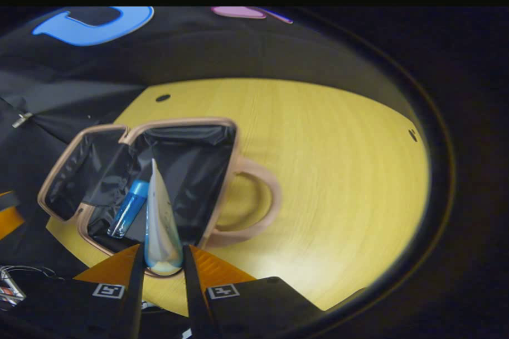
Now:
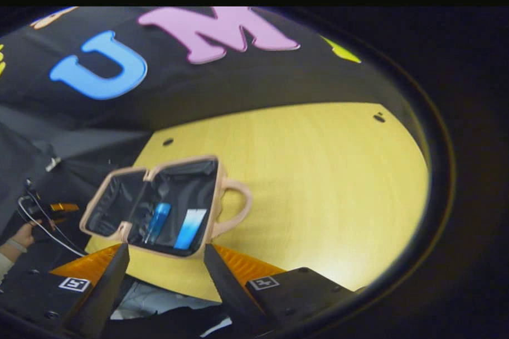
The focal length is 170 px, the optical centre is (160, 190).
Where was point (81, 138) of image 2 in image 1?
[58, 90]
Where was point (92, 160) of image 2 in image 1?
[69, 115]
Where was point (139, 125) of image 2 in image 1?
[131, 77]
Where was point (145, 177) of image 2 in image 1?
[123, 138]
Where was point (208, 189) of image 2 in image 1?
[211, 166]
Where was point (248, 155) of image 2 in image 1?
[272, 131]
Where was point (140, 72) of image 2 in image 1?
[143, 16]
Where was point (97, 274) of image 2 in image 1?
on the gripper
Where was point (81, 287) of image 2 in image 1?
on the gripper
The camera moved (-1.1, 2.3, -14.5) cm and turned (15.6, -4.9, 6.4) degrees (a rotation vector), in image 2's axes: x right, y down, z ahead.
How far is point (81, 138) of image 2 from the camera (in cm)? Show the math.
Same point in image 1: (58, 90)
Lens distortion: too large to triangulate
Depth by eye ≈ 67.1 cm
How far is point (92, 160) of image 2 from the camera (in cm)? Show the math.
Same point in image 1: (69, 115)
Lens distortion: too large to triangulate
Depth by eye ≈ 79.6 cm
